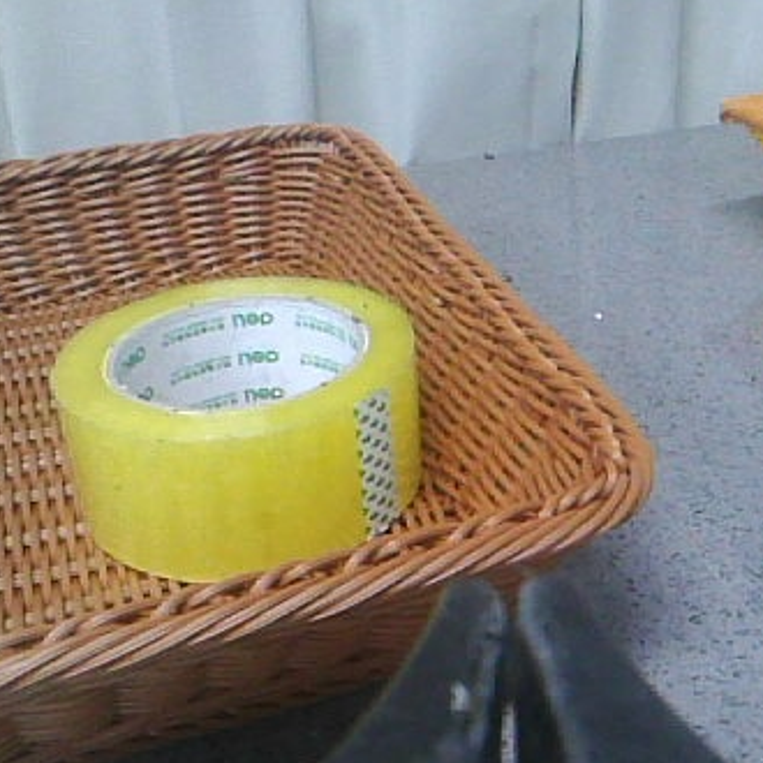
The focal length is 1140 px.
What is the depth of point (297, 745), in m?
0.300
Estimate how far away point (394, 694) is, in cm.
8.6
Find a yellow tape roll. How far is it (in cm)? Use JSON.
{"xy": [241, 412], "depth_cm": 31.9}
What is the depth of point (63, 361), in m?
0.352
